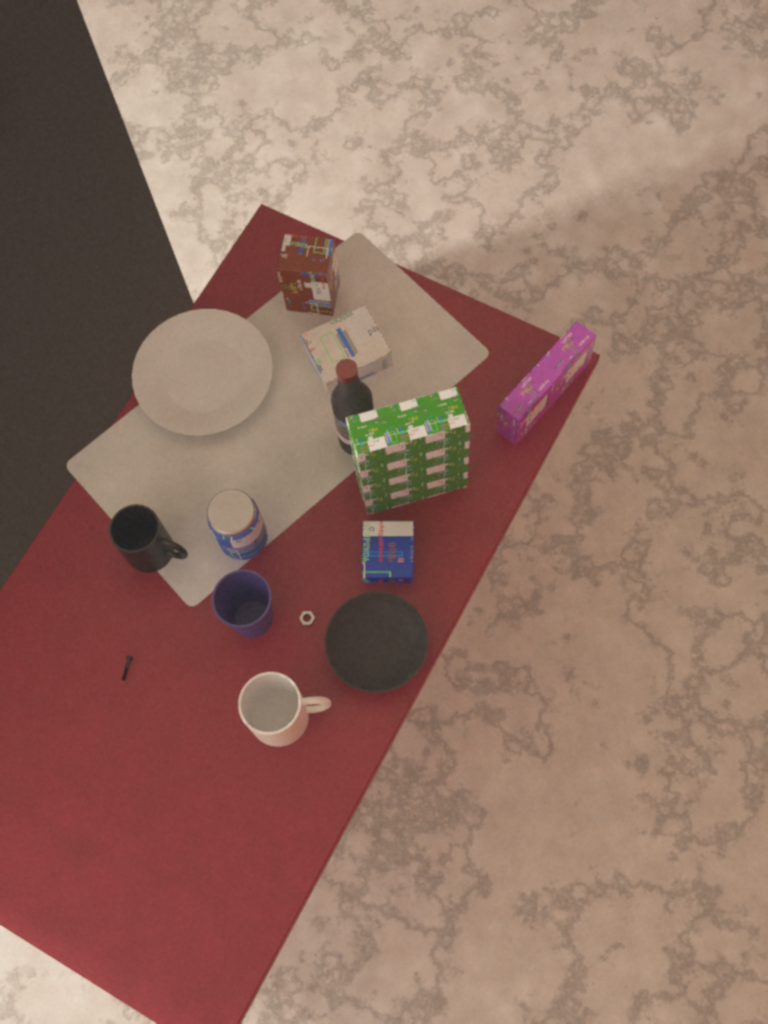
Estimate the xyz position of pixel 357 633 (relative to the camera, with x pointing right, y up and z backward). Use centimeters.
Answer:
(-3.8, -17.5, -169.2)

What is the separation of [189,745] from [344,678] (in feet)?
0.782

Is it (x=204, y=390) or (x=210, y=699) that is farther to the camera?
(x=204, y=390)

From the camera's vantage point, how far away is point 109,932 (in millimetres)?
1568

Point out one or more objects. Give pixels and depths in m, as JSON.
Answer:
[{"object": "box", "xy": [545, 383], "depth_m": 1.722}, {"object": "jar", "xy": [237, 524], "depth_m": 1.640}]

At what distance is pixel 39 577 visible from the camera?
1.749 meters

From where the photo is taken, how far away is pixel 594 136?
2856 mm

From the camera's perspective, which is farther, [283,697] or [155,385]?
[155,385]

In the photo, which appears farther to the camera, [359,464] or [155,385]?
[155,385]

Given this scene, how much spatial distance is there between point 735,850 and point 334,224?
1.649 metres

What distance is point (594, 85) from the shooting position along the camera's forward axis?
2910 mm

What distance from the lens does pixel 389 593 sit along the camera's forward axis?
1677mm

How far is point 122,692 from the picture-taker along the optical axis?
168.2 centimetres

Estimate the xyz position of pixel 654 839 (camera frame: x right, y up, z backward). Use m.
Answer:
(0.525, -0.635, -2.278)

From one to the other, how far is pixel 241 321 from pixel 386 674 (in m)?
0.612

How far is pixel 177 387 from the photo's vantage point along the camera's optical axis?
6.050 feet

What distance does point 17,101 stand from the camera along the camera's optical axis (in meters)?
1.708

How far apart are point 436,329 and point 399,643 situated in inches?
20.25
